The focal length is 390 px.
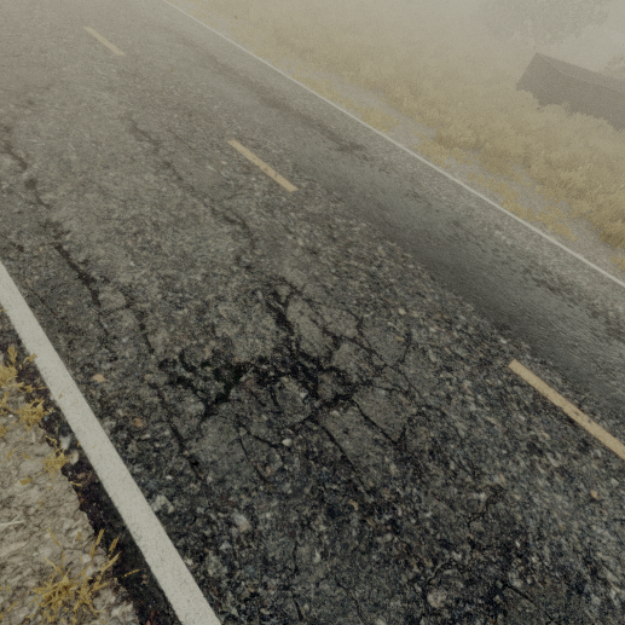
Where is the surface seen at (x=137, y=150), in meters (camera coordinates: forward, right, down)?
(5.10, -2.44, -2.25)

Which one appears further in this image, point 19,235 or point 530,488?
point 19,235

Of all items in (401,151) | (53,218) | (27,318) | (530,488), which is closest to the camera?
(27,318)

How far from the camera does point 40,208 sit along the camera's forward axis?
3995 millimetres

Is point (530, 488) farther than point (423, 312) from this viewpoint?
No

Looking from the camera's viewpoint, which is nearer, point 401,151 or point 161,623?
point 161,623

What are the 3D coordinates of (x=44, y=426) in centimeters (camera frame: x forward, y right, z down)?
(279, -200, 84)

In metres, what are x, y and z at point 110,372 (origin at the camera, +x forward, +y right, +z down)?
(3.08, -1.66, 0.49)

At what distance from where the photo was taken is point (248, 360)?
3.47m

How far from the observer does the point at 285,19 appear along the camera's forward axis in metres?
12.0

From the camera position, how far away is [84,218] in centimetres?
406

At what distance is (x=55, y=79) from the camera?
5797mm

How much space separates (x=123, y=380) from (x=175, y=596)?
153 centimetres

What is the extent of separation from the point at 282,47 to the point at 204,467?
12.0m

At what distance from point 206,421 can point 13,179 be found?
3.72 metres

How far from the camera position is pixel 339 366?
3.69m

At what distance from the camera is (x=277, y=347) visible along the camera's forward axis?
364 cm

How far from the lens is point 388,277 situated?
4.73 meters

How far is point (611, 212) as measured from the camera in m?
8.09

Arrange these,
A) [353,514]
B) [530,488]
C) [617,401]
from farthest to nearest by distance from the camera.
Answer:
[617,401], [530,488], [353,514]

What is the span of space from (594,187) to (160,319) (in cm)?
995

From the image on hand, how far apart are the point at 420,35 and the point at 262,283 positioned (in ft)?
56.3

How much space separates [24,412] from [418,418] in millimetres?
3169
